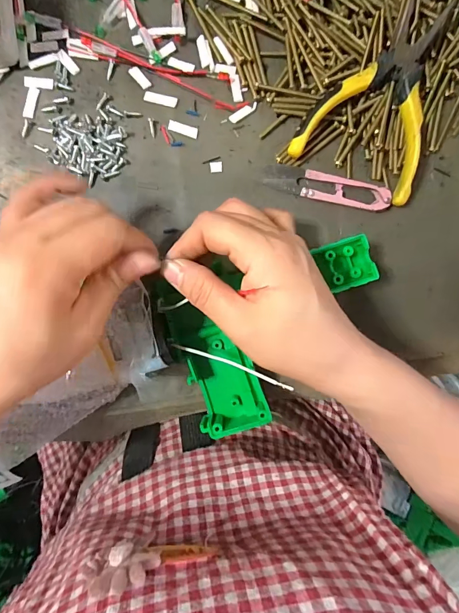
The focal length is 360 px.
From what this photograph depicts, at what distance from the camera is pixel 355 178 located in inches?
11.01

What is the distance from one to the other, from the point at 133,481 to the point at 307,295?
196mm

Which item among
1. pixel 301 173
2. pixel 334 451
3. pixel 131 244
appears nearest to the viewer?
pixel 131 244

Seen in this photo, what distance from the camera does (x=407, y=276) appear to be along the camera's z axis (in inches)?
11.40

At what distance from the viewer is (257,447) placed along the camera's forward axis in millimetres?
304

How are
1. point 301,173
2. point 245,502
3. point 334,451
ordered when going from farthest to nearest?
point 334,451
point 301,173
point 245,502

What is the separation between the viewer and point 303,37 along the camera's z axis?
0.263 metres

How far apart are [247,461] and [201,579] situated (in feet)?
0.336

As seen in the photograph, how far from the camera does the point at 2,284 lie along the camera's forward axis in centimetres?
14.9

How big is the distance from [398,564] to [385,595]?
2.9 cm

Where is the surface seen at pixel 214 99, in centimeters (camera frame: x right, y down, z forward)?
(-1.1, -16.3, 27.0)

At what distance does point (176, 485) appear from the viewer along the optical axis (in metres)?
0.258

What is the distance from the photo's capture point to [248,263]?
0.577ft

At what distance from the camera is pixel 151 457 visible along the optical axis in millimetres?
309

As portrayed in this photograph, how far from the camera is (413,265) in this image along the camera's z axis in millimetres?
289

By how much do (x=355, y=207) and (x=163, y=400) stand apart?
0.698 feet

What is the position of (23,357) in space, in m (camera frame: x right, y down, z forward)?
(-0.092, 0.022, 0.158)

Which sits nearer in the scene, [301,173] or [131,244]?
[131,244]

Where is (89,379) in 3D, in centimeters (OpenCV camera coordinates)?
(-9.6, 4.9, 24.6)

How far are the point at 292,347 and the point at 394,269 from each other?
159 millimetres

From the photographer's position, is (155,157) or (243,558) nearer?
(243,558)

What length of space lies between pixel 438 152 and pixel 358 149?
0.067 m

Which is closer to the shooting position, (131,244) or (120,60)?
(131,244)
